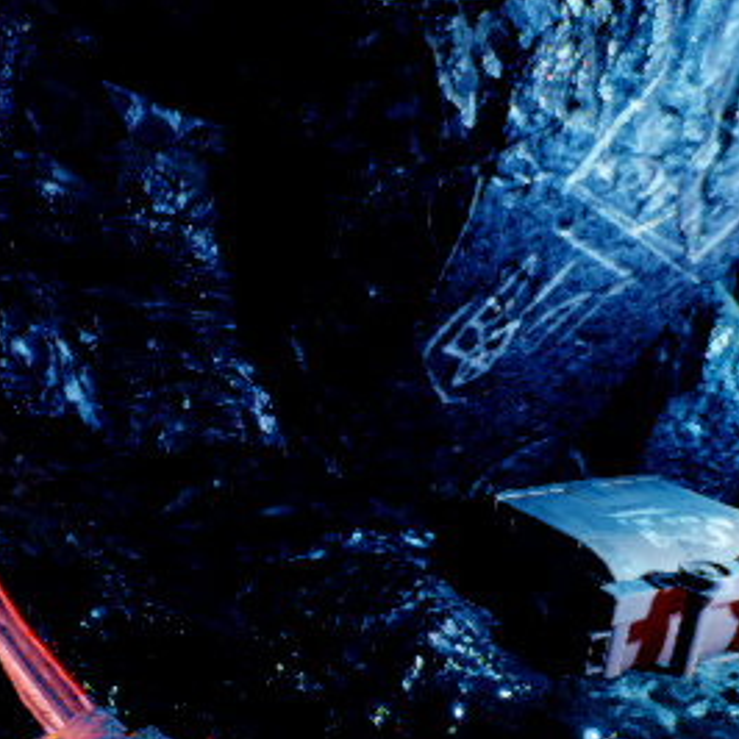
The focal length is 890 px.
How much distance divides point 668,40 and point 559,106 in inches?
20.7

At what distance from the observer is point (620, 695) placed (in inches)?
178

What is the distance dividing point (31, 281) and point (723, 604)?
4161mm

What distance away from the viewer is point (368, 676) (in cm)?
414

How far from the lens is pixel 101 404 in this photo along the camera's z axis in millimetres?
4935

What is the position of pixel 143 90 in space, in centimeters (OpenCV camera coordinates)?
(-117, -137, 466)

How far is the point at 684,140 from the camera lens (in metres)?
5.11

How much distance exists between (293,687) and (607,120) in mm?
3150

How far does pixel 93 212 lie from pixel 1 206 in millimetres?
472

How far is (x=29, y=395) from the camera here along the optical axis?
460 cm

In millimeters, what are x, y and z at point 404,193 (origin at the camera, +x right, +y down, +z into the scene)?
(136, -861, 4890)

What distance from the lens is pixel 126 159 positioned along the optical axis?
4763 mm

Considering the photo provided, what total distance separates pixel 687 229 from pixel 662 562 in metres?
1.90

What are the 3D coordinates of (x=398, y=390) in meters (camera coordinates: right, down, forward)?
(0.14, 0.16, 5.50)

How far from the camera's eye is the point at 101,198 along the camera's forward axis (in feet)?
15.8

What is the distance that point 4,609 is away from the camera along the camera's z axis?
3189 millimetres

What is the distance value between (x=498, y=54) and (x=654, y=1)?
2.23 ft

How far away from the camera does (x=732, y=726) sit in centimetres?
430
